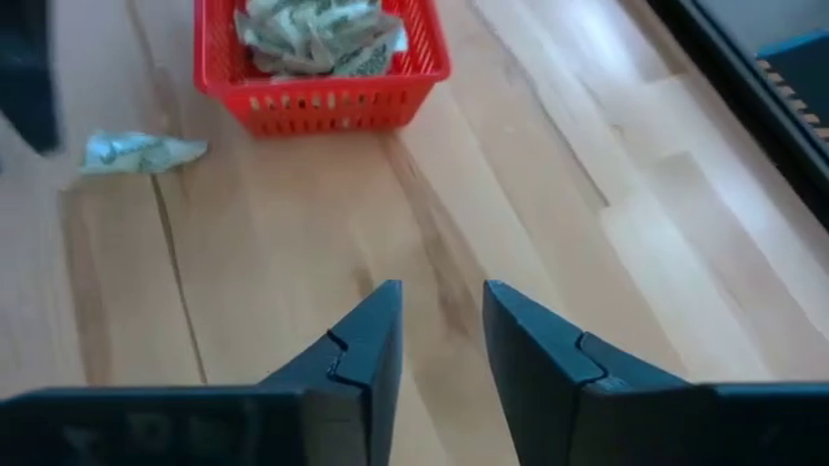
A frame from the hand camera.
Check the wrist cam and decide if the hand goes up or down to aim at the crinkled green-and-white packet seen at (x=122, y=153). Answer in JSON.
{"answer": "up"}

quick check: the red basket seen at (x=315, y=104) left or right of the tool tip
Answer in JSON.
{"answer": "left"}

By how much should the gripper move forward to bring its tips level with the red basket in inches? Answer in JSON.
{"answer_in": 4.5}

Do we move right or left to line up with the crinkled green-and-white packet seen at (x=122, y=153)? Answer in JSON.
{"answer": "left"}

